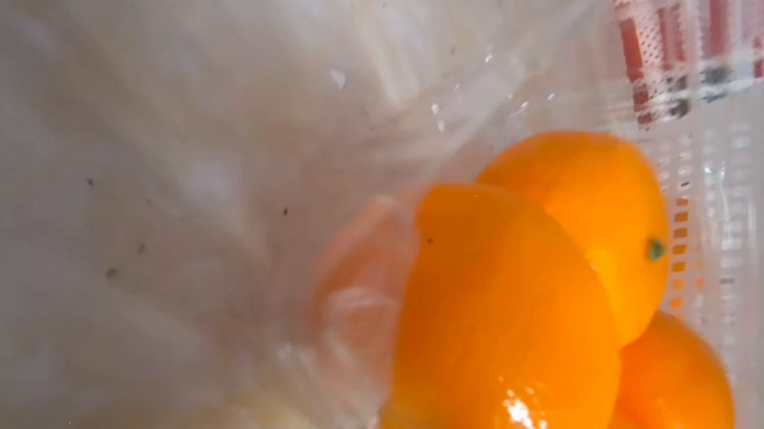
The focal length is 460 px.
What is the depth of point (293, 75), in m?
0.12
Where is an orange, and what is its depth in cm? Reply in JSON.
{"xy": [586, 176], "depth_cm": 14.1}
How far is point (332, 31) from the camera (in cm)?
13.6
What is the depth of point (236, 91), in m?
0.11
